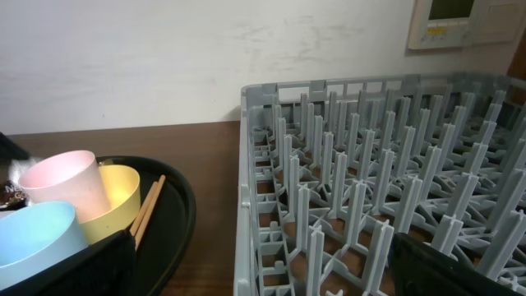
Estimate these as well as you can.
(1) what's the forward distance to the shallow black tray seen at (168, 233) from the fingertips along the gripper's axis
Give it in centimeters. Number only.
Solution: 17.9
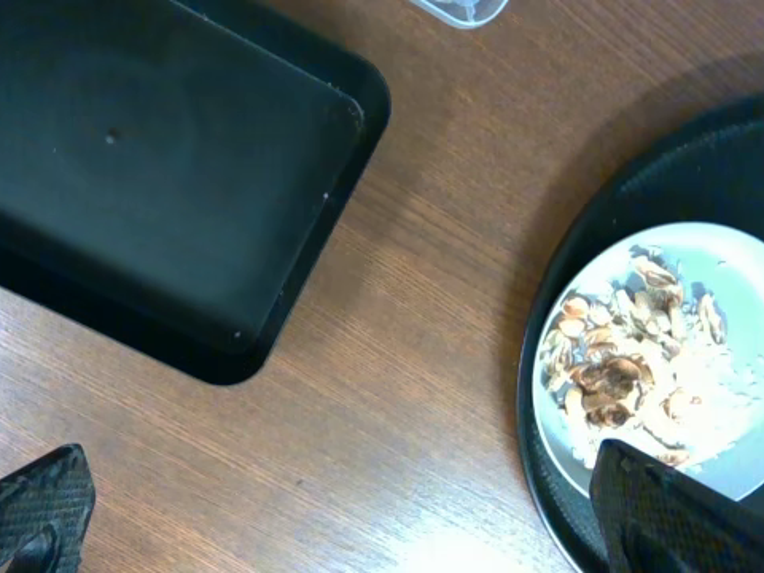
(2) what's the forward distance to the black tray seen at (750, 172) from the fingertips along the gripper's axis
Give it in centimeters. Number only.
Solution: 25.1
